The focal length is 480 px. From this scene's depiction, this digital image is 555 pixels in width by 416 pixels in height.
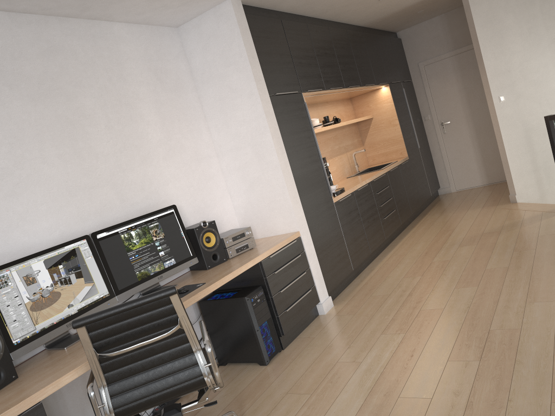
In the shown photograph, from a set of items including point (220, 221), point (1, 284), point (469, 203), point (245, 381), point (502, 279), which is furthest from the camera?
point (469, 203)

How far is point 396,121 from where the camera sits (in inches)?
266

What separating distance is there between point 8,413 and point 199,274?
167cm

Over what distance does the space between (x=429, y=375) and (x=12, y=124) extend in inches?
109

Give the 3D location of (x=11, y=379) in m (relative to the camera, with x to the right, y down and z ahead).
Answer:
(-1.26, 0.82, 2.28)

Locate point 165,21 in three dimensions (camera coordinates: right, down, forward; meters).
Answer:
(-0.91, -1.51, 3.89)

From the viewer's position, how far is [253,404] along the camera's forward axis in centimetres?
294

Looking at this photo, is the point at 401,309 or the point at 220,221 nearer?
the point at 401,309

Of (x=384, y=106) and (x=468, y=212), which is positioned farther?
(x=384, y=106)

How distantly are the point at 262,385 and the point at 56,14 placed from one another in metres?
2.78

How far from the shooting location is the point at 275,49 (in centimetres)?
426

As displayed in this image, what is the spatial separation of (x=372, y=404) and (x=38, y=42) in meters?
2.94

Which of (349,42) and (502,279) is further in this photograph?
(349,42)

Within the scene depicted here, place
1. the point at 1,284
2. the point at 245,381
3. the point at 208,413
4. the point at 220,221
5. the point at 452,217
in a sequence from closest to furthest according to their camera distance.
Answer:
the point at 1,284 → the point at 208,413 → the point at 245,381 → the point at 220,221 → the point at 452,217

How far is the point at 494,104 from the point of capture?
574 centimetres

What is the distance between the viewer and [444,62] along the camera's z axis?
7378mm

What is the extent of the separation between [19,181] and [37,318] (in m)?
0.80

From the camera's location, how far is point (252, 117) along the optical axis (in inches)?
157

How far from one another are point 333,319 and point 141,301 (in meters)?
2.15

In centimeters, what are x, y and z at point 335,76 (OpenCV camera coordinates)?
(63, -144, 523)

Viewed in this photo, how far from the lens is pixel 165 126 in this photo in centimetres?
380

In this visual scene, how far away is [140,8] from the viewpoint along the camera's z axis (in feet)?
11.4

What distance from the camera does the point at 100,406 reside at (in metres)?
2.18
